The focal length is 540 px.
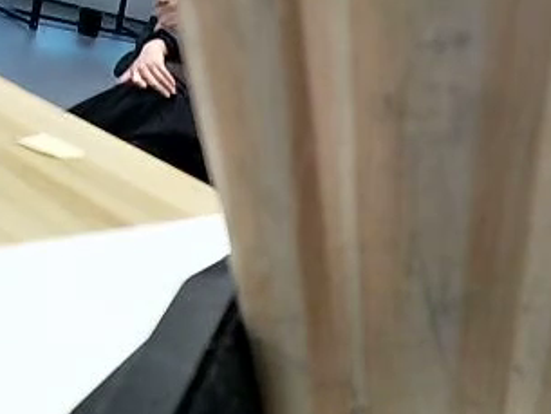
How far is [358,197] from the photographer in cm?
5.6

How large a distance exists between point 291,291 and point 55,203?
61.3 centimetres

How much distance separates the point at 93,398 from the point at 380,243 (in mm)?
35

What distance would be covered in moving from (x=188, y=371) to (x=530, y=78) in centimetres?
4.7

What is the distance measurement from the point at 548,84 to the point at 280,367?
0.046 metres

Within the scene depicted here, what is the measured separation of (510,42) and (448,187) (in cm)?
1.5

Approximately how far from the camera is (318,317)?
63 millimetres

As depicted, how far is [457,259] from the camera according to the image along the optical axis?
0.055 metres

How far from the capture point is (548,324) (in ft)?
0.184

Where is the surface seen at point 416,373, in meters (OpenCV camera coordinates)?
(0.016, 0.020, 0.063)

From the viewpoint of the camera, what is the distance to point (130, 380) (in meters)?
0.065

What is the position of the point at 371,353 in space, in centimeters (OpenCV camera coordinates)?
(1.1, 1.7, 6.3)

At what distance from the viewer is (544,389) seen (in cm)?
6.0

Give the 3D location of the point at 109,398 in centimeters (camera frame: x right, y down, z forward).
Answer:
(-1.7, 2.0, 6.4)

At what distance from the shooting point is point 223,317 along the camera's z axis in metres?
0.069

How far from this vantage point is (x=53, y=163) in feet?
2.405

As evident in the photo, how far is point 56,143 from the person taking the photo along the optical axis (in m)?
0.796
